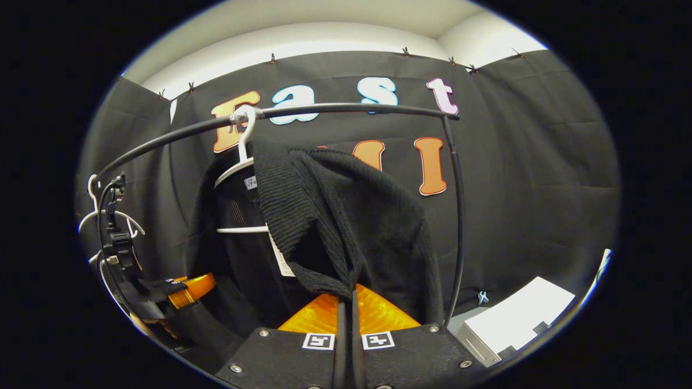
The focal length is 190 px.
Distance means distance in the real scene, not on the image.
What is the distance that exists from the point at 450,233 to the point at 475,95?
109.9cm

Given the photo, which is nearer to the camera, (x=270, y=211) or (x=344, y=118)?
(x=270, y=211)

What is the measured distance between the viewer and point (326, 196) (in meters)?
0.161

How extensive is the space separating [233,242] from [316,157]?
0.648 ft

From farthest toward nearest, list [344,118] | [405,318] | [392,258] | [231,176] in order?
[344,118] > [231,176] > [392,258] > [405,318]

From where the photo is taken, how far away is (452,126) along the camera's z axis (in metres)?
0.851

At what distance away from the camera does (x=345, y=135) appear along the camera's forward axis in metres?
0.803

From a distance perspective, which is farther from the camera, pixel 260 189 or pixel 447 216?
pixel 447 216

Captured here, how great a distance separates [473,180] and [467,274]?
70.0 centimetres

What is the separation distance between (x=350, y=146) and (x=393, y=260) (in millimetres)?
711

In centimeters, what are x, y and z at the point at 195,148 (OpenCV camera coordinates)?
(-82.2, -29.2, 71.4)

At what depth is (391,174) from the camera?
0.834m

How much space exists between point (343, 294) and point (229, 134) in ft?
3.181

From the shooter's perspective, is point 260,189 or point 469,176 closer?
point 260,189

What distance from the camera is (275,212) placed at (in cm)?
14.0

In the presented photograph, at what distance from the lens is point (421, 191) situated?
85.7 cm

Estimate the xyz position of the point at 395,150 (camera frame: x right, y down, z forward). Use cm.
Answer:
(23.5, -23.7, 83.1)

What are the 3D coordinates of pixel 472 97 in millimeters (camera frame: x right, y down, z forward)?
(868, -758, 852)

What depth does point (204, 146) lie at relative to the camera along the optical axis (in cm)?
72.6

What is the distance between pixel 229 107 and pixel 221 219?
86.3 centimetres

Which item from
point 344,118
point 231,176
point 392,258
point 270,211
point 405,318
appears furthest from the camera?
point 344,118

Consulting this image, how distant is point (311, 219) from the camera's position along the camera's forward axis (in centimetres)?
14.1

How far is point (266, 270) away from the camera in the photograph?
0.737 feet
